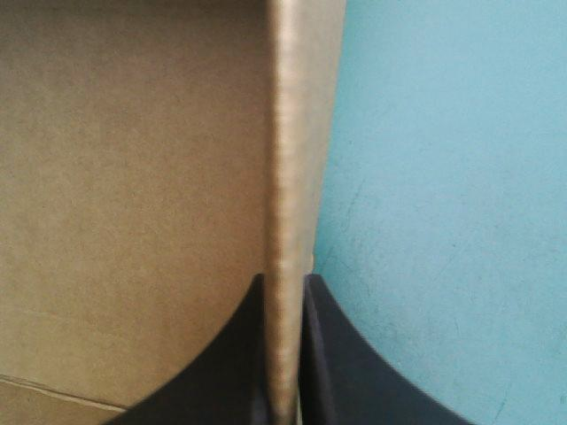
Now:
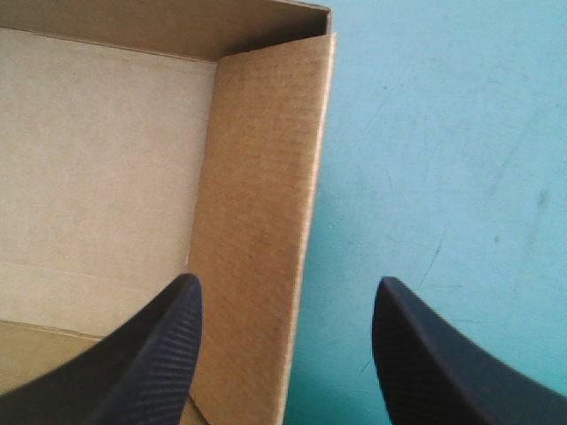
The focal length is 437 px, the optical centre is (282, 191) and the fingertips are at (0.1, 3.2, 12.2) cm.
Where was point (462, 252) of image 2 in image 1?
[526, 408]
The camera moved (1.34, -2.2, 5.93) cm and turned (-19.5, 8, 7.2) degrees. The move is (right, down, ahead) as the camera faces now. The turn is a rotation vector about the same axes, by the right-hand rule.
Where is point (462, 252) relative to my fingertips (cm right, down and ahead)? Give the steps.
In image 1: (526, 408)
Lens distortion: small
Without the rotation = (526, 408) rotated by (19.5, -8, -7.2) degrees = (447, 213)
Shift in y = 213 - 252 = -39 px
Pixels from centre = 213 - 191 = 22 px
Depth = (focal length * move down - pixels from centre * move ahead) / shift = (437 * (-2.2) - 22 * 5.93) / (-39) = (-961.4 - 130.46) / (-39) = -1091.86 / (-39) = 28.0 cm
Right of the camera = (x - centre x) * depth / focal length = (462 - 282) * 28.0 / 437 = 11.5 cm
Down from the camera = (y - centre y) * depth / focal length = (252 - 191) * 28.0 / 437 = 3.9 cm
From the fingertips = (right, down, depth) - fingertips = (11.5, 3.9, 28.0) - (0.1, 3.2, 12.2) = (11.4, 0.7, 15.8) cm
Between the fingers? no
